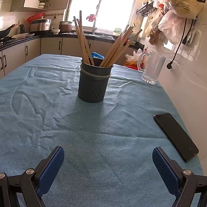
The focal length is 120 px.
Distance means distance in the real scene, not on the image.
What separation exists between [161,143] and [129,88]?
241mm

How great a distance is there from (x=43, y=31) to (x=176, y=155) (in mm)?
1878

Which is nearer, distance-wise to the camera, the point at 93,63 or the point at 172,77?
the point at 93,63

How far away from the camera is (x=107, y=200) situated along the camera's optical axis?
123mm

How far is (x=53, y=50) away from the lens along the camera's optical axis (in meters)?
1.42

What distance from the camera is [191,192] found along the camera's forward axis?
3.6 centimetres

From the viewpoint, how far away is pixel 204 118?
0.34 meters

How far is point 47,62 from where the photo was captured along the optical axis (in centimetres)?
49.9

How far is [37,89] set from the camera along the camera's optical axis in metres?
0.30

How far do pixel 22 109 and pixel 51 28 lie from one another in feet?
6.69

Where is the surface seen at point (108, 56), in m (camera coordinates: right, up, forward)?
(0.011, 0.120, 0.277)

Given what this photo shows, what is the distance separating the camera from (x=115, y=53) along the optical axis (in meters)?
0.28

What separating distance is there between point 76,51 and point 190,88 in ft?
4.61

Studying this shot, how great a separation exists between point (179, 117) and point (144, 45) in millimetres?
1286

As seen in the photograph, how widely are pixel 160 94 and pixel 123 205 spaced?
0.44 m

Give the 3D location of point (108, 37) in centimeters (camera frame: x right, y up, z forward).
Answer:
(7.3, 99.4, 151.3)

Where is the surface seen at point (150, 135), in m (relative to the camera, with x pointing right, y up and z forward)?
(0.112, -0.074, 0.248)

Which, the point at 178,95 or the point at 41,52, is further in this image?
the point at 41,52

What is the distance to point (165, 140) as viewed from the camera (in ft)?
0.80

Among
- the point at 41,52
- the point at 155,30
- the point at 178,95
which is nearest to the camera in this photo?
the point at 178,95

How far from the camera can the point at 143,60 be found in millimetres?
1234

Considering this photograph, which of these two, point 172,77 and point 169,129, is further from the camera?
point 172,77

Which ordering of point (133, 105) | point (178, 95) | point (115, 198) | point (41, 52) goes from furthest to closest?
point (41, 52) → point (178, 95) → point (133, 105) → point (115, 198)
